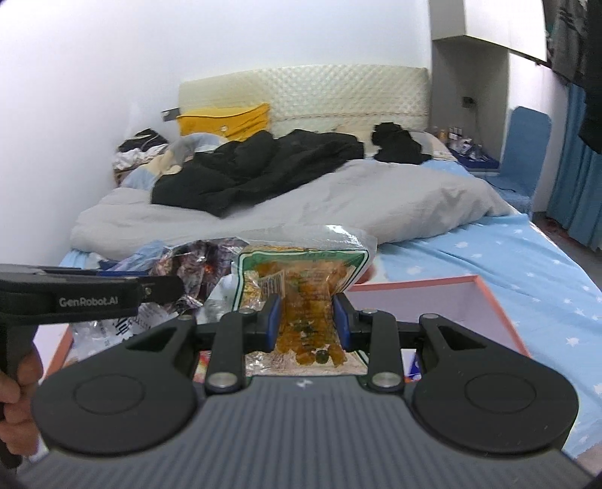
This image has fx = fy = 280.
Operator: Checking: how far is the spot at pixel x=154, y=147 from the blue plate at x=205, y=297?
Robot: I'd need a view that shows the blue plate, and this one doesn't.
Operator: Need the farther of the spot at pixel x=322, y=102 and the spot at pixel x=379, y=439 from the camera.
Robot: The spot at pixel x=322, y=102.
